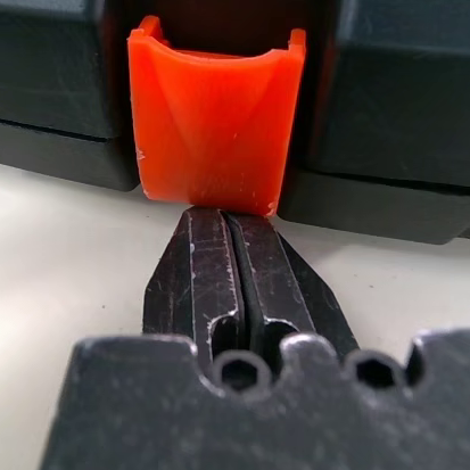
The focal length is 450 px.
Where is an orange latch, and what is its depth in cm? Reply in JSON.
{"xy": [213, 113], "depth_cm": 7.2}
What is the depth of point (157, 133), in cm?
7.8
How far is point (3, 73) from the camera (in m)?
0.080
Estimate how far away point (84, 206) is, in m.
0.119
